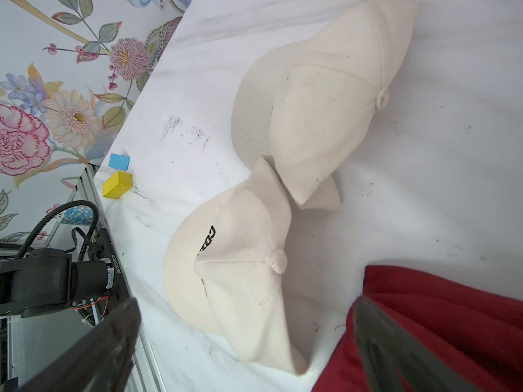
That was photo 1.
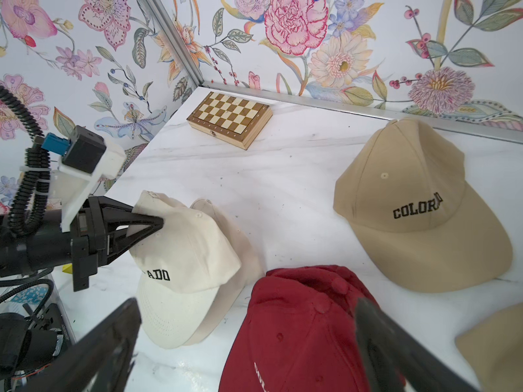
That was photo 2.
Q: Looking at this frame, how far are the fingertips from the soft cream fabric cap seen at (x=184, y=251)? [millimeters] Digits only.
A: 211
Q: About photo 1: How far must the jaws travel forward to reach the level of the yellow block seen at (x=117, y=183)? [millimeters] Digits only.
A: 330
